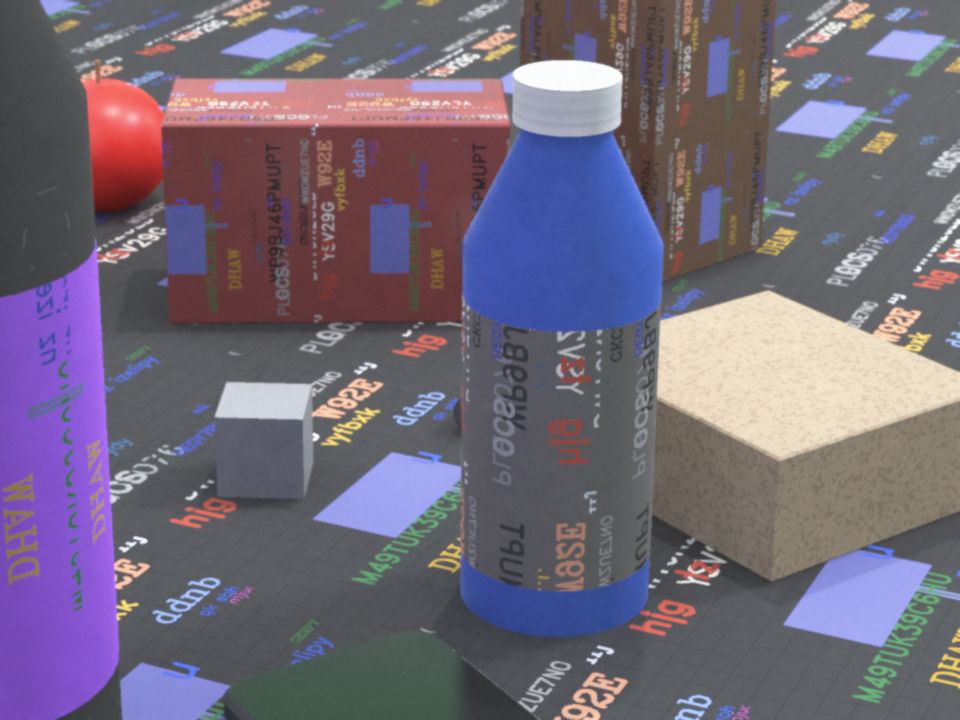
Depth to the bottle near (x=560, y=368), please. Give it in mm.
648
For this image, determine the depth of the cube near (x=264, y=440). Give it in mm.
756
Which object lies further away from the lens, the box near (x=798, y=435) or pixel (x=485, y=52)?
pixel (x=485, y=52)
Length of the straight line joining the cube near (x=264, y=440) and the bottle near (x=560, y=368) (mm)?
143
Tell me how far into the scene pixel (x=294, y=699) sits, measured from the camera. Give it in mm.
631
